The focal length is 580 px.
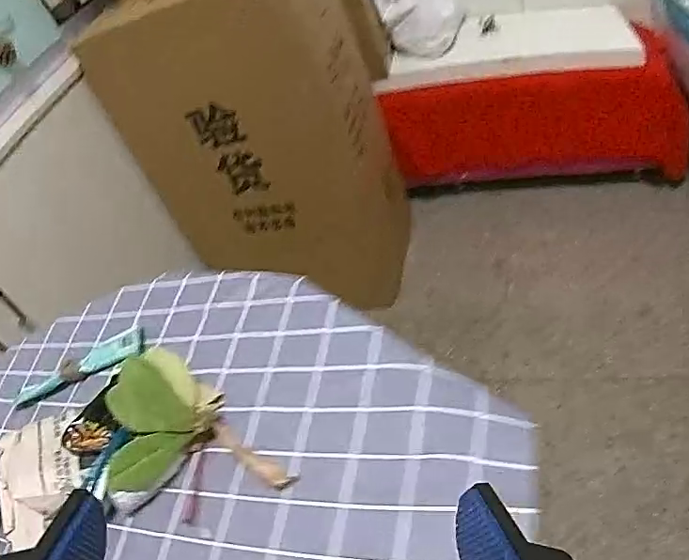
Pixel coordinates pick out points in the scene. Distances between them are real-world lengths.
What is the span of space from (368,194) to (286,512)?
3.058ft

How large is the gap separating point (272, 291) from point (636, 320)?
0.96 metres

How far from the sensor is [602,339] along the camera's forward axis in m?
1.13

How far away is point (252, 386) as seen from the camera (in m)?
0.40

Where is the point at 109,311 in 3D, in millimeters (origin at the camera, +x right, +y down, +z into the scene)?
(-223, 27, 521)

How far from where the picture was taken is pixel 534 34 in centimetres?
131.8

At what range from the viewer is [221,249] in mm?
1334

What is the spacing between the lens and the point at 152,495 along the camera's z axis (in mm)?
354

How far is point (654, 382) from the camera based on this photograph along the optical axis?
1.02 meters

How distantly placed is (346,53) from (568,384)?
80.2cm

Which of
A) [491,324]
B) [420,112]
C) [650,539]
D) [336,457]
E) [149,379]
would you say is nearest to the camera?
[336,457]

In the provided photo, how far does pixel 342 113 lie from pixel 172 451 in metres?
0.85

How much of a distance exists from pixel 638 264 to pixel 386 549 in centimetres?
116.3

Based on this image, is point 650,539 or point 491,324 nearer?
point 650,539

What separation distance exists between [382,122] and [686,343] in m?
0.84

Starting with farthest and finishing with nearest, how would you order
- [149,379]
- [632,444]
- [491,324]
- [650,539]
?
[491,324] > [632,444] > [650,539] > [149,379]

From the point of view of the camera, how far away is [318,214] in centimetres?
121.2

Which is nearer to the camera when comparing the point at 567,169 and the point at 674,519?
the point at 674,519

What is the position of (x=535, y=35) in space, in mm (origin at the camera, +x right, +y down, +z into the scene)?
(488, -622, 1318)

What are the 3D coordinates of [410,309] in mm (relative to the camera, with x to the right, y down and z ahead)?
(153, 67, 1340)

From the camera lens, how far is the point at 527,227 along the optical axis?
141.0 centimetres

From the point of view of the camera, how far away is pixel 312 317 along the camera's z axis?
17.04 inches

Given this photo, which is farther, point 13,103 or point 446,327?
point 446,327
